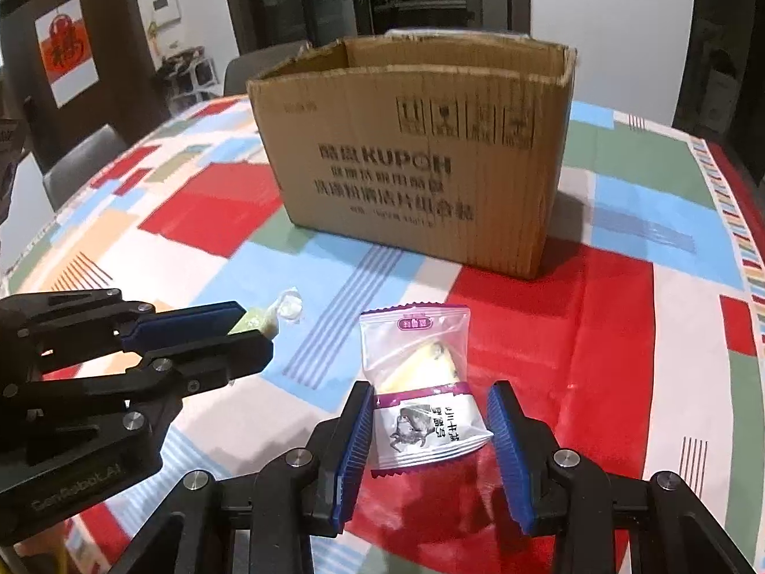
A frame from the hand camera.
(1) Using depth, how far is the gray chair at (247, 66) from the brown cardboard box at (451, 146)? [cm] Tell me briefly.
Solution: Best guess: 99.1 cm.
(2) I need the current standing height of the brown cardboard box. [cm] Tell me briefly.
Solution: It's 15.2 cm tall.
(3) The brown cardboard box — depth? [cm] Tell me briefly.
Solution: Close to 20.2 cm.
